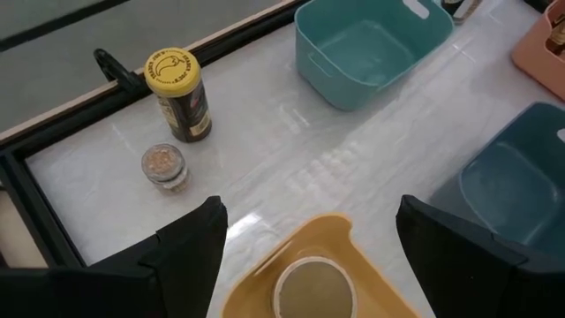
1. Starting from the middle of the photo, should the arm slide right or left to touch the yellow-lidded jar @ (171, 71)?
left
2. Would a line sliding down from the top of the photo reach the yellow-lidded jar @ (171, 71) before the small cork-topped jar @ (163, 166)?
yes
